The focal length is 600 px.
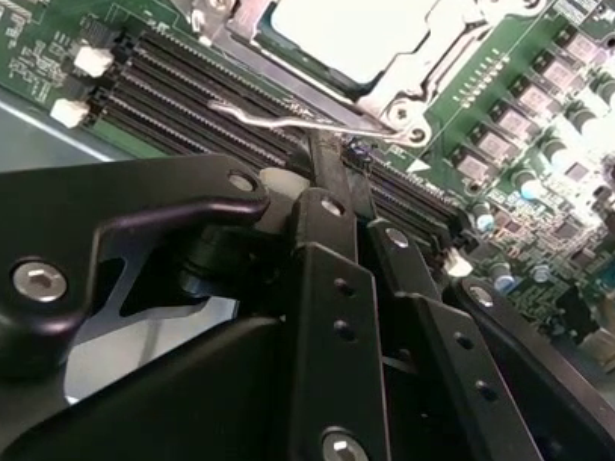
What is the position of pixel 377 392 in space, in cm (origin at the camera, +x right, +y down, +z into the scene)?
(0.9, 2.0, 7.6)

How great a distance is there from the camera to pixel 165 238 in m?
0.10

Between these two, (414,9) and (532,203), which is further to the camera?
(532,203)

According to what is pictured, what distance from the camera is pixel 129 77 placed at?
0.19m

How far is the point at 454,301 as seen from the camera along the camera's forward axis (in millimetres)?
120

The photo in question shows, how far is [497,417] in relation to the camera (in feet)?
0.27

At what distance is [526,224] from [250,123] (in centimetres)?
11.4

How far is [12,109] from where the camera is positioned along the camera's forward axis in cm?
19.7

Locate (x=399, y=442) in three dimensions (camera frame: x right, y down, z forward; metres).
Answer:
(0.012, 0.028, 0.080)

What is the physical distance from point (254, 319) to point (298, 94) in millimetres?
125

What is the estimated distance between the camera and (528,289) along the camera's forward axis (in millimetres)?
254

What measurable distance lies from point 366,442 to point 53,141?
17.2cm

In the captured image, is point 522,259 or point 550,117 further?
point 522,259

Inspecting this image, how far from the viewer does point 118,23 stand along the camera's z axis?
0.19 meters

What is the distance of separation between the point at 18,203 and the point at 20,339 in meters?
0.02

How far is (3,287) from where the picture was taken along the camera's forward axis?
0.222ft

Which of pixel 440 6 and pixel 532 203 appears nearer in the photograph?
pixel 440 6

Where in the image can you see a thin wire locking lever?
(268, 123)
